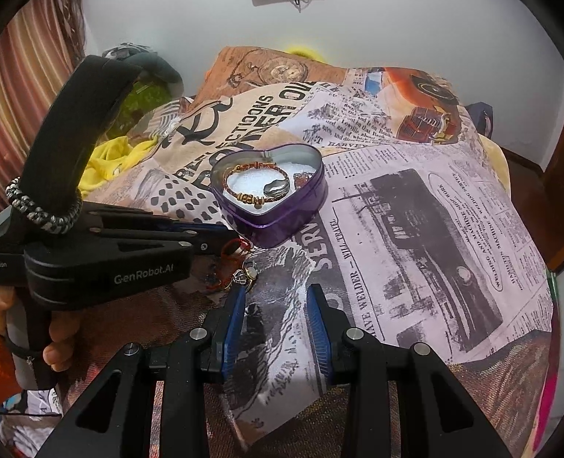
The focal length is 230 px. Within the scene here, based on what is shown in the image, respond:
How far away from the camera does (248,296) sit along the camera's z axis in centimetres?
14.3

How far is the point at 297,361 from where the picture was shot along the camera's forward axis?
110 millimetres

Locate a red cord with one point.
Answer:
(233, 249)

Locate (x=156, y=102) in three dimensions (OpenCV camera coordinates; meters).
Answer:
(-0.898, -0.928, 1.280)

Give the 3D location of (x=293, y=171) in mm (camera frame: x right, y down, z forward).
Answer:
(10, -50, 195)

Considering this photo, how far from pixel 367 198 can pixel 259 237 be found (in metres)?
0.10

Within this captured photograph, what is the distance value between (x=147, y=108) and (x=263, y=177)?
158.8 centimetres

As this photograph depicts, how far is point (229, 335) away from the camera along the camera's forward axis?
0.08 m

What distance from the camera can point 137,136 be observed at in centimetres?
85.7

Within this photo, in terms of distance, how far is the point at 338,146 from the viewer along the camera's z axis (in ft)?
0.81

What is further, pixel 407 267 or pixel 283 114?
pixel 283 114

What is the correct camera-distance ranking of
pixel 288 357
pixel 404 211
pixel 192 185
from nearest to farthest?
pixel 288 357 < pixel 404 211 < pixel 192 185

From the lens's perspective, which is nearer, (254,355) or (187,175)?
(254,355)

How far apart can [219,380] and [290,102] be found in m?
0.34

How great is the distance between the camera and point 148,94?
1.19 m

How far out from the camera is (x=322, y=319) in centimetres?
8.8

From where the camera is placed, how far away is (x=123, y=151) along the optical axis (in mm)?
533

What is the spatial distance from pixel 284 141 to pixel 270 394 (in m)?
0.24
